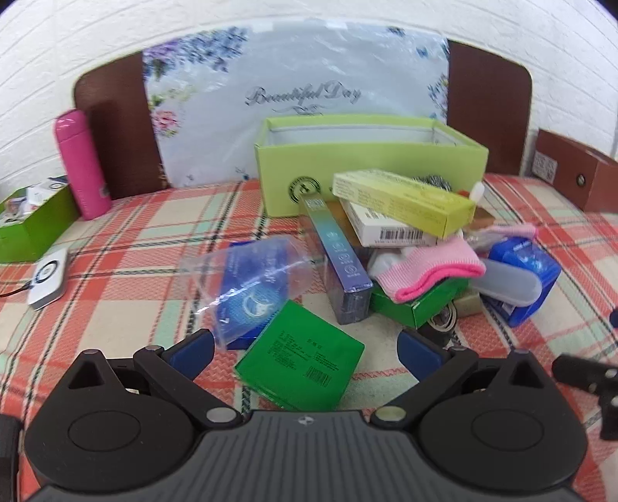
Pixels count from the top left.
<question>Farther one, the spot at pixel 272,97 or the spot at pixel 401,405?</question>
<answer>the spot at pixel 272,97</answer>
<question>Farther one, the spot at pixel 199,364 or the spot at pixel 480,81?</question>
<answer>the spot at pixel 480,81</answer>
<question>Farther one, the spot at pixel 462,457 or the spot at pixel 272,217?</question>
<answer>the spot at pixel 272,217</answer>
